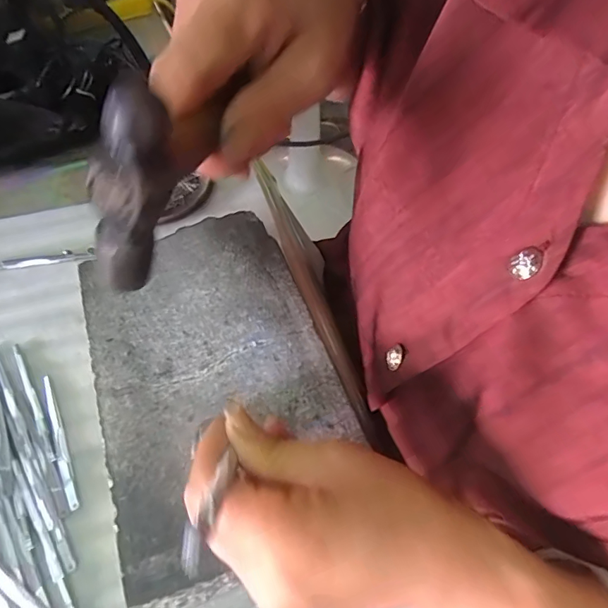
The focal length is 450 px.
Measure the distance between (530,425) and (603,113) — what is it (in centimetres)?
12.5

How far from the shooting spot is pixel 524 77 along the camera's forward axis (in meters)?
0.194

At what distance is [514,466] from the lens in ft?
0.683

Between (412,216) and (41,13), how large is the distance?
0.663m

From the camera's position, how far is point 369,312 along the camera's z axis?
0.883ft

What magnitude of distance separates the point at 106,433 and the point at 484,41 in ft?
0.930

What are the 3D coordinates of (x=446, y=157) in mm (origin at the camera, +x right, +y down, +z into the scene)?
(68, -71, 223)

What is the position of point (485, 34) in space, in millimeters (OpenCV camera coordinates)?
(79, -118, 201)

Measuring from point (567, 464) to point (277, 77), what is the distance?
0.644 ft

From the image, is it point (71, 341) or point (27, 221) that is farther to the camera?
point (27, 221)

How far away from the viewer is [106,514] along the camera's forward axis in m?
0.291

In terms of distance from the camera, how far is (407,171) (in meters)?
0.235

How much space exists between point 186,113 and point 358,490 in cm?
15.2

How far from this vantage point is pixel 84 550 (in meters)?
0.278

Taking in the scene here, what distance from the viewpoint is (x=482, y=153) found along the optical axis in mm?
212

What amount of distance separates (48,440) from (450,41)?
0.343 m

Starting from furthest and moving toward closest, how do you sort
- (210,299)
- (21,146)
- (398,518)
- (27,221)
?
(21,146)
(27,221)
(210,299)
(398,518)

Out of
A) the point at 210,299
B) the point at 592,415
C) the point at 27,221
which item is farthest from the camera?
the point at 27,221

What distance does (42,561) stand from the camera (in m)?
0.270

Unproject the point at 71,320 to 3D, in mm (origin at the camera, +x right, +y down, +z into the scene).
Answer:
(-196, 14, 367)

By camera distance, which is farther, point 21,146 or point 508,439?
point 21,146

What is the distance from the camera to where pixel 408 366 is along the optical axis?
0.242 metres
